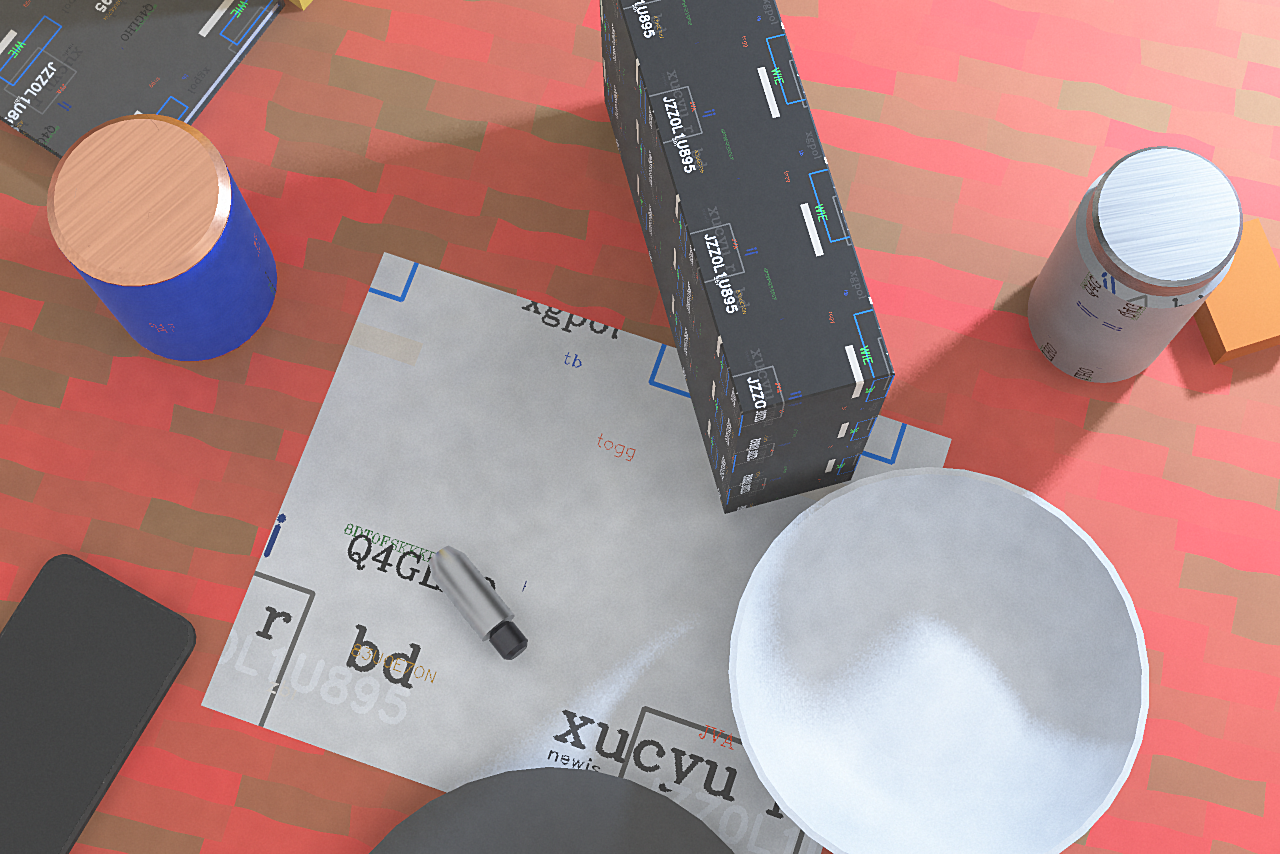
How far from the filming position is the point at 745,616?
80.7 cm

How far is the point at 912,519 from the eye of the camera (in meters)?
0.839

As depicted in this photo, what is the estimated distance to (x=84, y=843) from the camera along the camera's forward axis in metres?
0.825

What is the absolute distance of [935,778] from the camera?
32.53 inches

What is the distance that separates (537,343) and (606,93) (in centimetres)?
11.9

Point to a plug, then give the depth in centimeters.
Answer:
(477, 601), 83.3 centimeters

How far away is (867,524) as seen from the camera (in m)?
0.837

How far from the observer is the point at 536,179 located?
0.904 meters

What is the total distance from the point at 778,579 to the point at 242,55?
35.4cm

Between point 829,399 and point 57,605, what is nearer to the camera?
point 829,399

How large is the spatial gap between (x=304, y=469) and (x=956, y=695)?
0.300 m

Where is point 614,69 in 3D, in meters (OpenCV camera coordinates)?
(-0.011, -0.151, 0.830)

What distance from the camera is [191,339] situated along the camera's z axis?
848mm

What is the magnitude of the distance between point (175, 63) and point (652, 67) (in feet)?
0.916

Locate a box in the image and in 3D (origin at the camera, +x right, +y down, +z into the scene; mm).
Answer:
[745,242], at (39, -68, 722)

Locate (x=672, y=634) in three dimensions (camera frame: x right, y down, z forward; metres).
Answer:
(0.014, 0.090, 0.847)

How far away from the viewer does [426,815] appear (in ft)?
2.666

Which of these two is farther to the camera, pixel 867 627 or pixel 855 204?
pixel 855 204

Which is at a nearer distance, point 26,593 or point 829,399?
point 829,399
